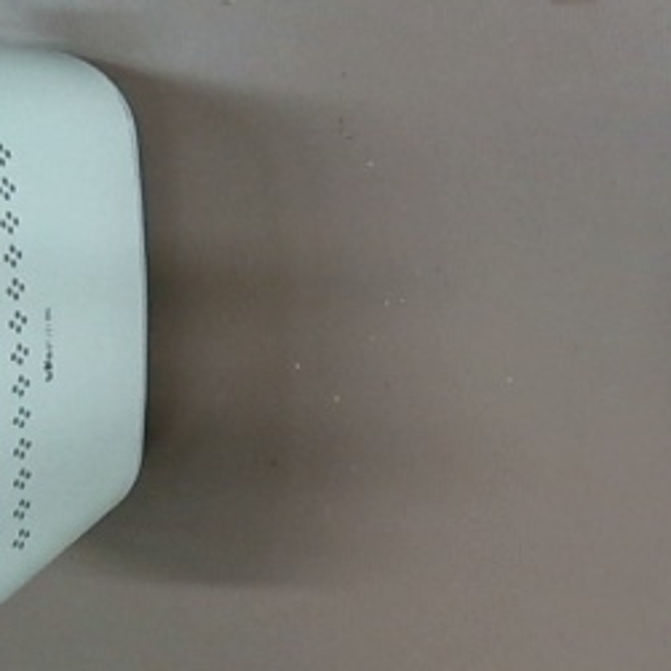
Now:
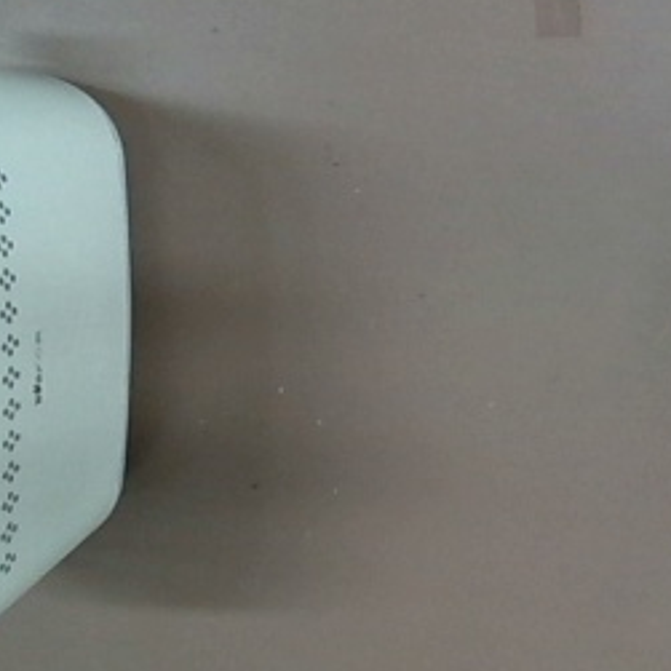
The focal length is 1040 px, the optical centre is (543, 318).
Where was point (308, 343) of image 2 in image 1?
[324, 318]
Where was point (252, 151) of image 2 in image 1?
[265, 124]
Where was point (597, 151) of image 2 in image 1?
[614, 120]
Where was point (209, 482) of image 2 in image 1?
[228, 458]
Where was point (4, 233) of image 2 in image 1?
[8, 210]
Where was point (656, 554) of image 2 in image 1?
out of view
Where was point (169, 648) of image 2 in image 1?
[192, 623]
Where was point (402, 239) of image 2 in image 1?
[417, 212]
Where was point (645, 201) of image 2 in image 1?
[664, 171]
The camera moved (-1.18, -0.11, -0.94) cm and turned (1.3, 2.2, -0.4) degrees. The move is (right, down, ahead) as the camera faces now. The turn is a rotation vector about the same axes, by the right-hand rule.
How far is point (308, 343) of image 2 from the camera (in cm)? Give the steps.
In image 1: (324, 318)
Lens distortion: small
Without the rotation = (324, 318) rotated by (-1.3, -2.2, 0.4) degrees = (282, 340)
Parallax in x = 282 − 308 = -26 px
Pixels from centre = 282 − 543 = -261 px
Depth = (focal length × move right − pixels from centre × move ahead) ÷ parallax = (1040 × (-1.18) − (-261) × (-0.94)) ÷ (-26) = (-1227.2 − 245.34) ÷ (-26) = -1472.54 ÷ (-26) = 56.6 cm
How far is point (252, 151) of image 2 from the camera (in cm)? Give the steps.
In image 1: (265, 124)
Lens distortion: small
Without the rotation = (265, 124) rotated by (-1.3, -2.2, 0.4) degrees = (224, 144)
Parallax in x = 224 − 252 = -28 px
Pixels from centre = 224 − 543 = -319 px
Depth = (focal length × move right − pixels from centre × move ahead) ÷ parallax = (1040 × (-1.18) − (-319) × (-0.94)) ÷ (-28) = (-1227.2 − 299.86) ÷ (-28) = -1527.06 ÷ (-28) = 54.5 cm
